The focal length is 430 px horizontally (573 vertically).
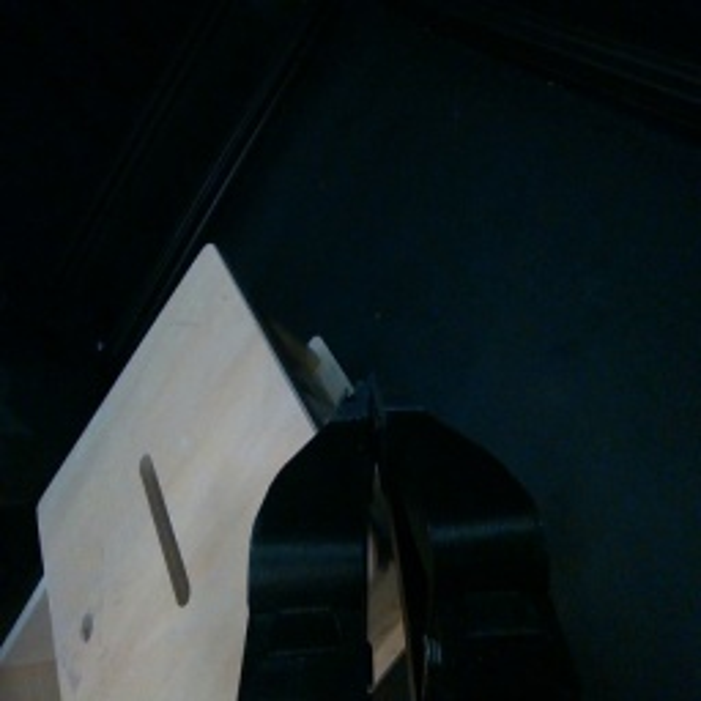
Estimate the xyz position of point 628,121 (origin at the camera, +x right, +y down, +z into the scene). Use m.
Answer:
(0.136, -0.087, 0.209)

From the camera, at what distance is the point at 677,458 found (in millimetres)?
168

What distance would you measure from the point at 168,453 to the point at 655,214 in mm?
227

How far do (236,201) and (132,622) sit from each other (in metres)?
0.252

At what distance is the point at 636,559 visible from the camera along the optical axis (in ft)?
0.544

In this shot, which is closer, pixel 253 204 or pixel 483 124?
pixel 483 124

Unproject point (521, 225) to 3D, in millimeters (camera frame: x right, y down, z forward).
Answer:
(88, -52, 220)

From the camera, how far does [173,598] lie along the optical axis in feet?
0.508

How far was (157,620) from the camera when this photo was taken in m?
0.156

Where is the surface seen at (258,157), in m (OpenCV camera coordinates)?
(-0.074, -0.123, 0.346)

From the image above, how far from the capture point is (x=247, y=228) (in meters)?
0.331

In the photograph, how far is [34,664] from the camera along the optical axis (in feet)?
0.787

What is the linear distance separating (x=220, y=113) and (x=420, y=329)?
0.271m

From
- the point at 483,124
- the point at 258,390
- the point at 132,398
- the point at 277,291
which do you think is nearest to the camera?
the point at 258,390

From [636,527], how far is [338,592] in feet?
0.499

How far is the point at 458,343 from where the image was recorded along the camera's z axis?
0.220m

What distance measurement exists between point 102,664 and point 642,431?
22.5 cm

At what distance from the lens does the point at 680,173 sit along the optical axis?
193 millimetres

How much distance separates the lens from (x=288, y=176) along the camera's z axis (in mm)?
322

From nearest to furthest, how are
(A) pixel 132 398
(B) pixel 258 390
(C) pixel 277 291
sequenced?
(B) pixel 258 390 < (A) pixel 132 398 < (C) pixel 277 291

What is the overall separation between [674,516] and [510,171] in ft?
0.472

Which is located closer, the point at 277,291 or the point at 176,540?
the point at 176,540
